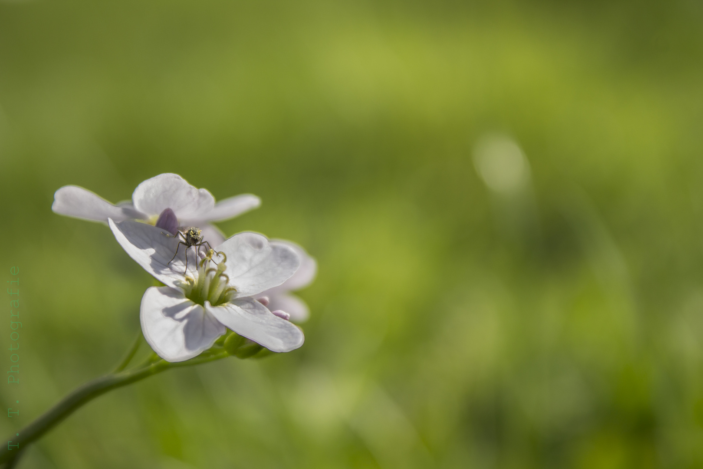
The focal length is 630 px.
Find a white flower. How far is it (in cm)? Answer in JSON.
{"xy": [157, 204], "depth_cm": 4.9}
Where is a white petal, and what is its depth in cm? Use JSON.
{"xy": [258, 324], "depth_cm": 4.5}
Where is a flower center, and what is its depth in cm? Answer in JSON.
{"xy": [209, 281], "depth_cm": 5.0}
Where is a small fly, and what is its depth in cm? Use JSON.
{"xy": [188, 240], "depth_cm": 5.1}
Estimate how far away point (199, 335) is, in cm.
4.4
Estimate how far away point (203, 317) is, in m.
0.046
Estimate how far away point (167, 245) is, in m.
0.050
